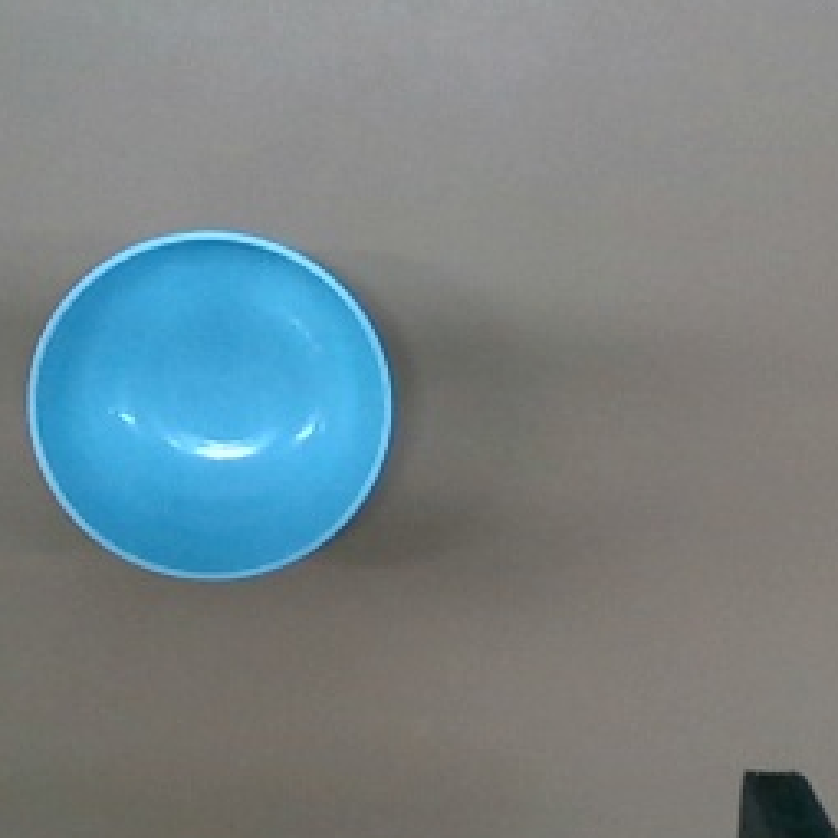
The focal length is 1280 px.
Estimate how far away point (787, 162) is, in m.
0.535
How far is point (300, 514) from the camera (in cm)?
50.1
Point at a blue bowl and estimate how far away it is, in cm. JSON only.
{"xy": [211, 376], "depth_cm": 52.2}
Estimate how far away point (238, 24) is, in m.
0.506
